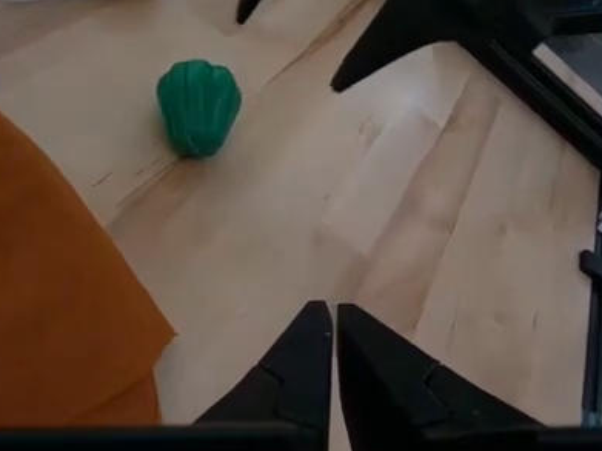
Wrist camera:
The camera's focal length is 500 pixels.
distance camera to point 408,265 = 0.353 metres
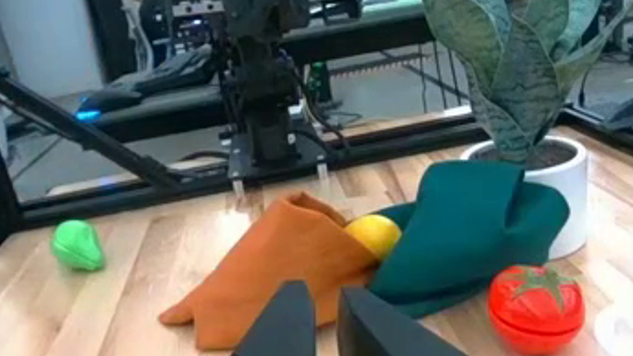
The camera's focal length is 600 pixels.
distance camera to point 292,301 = 0.098 metres
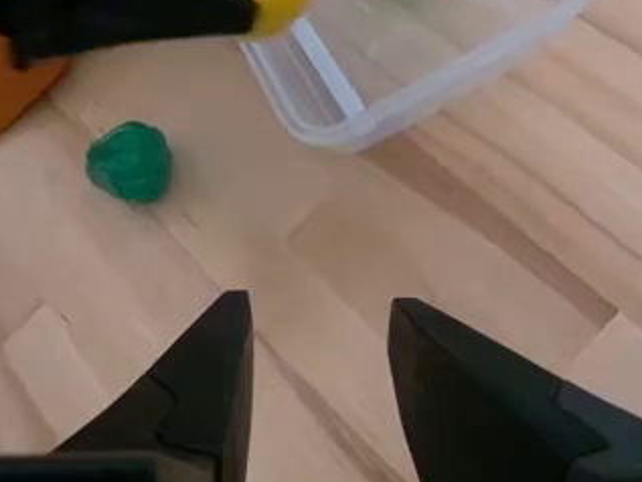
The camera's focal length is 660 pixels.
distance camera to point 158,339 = 0.391 metres
